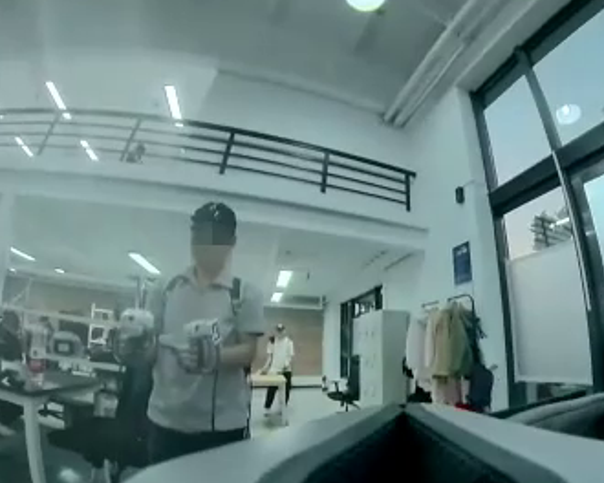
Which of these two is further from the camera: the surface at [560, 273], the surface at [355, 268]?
the surface at [355, 268]
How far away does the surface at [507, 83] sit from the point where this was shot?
approx. 2.39 m
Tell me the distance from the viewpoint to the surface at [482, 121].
approx. 2.74 m
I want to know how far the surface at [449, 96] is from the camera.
approx. 3.03 m
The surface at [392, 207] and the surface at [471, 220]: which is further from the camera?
the surface at [392, 207]
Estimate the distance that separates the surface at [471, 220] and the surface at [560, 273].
approx. 1.05 m
